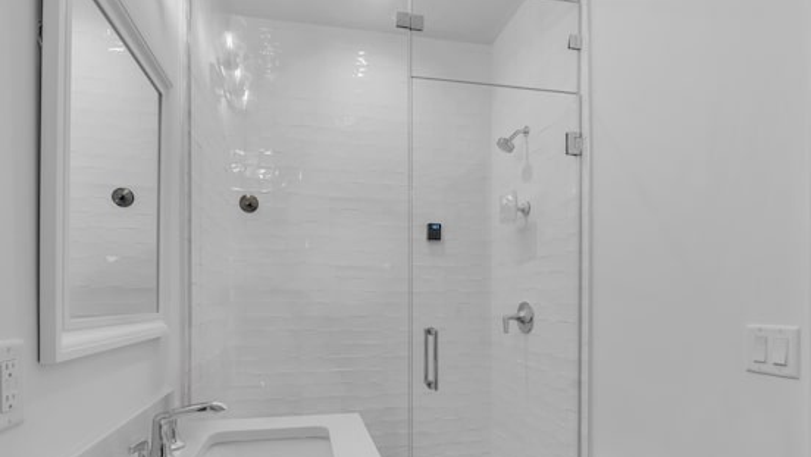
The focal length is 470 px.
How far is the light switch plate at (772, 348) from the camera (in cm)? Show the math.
Opposite edges: (745, 351), (799, 351)
Actual size: about 12.6 cm
Apparent size = 799 - 745 = 54 px
Distance = focal length * actual size / apparent size = 470 * 12.6 / 54 = 109.7 cm
